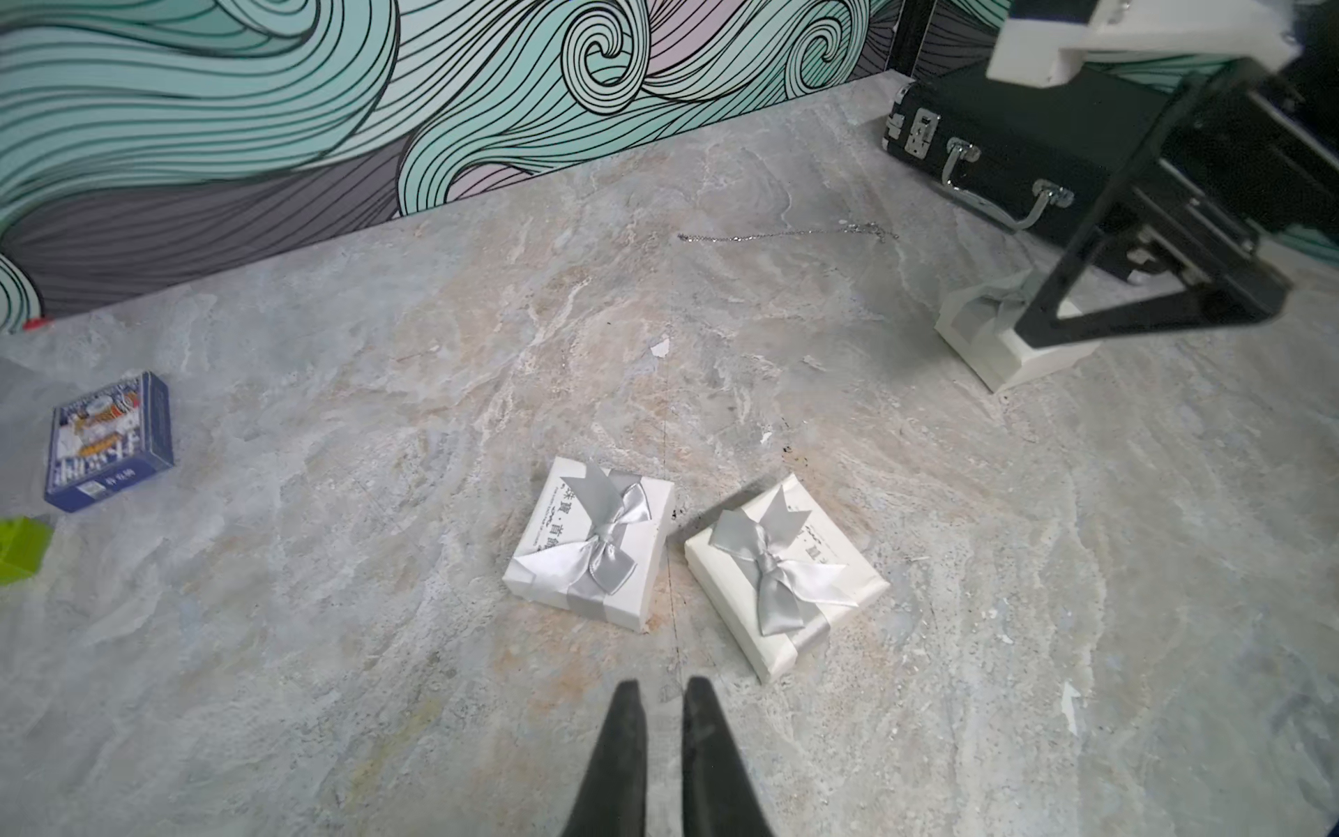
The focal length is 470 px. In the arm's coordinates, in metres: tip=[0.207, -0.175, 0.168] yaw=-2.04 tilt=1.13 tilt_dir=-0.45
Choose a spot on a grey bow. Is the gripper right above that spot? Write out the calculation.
Grey bow: at (797, 585)
Where the gripper would land: (672, 762)
Error right in the image ≈ 0.062 m
Error up in the image ≈ 0.063 m
Image right, in the arm's axes = (cos(yaw), sin(yaw)) = (cos(-2.04), sin(-2.04)) = (-0.452, -0.892)
Image up, in the arm's axes = (-sin(yaw), cos(yaw)) = (0.892, -0.452)
Move = error right × image right + error up × image up = 0.062 × (-0.452, -0.892) + 0.063 × (0.892, -0.452) = (0.028, -0.084) m
New position = tip + move = (0.207, -0.175) + (0.028, -0.084) = (0.235, -0.259) m
Length of the move = √(0.028² + (-0.084)²) = 0.089 m
Lined up (within 0.02 m)? 0.089 ≥ 0.02, so no
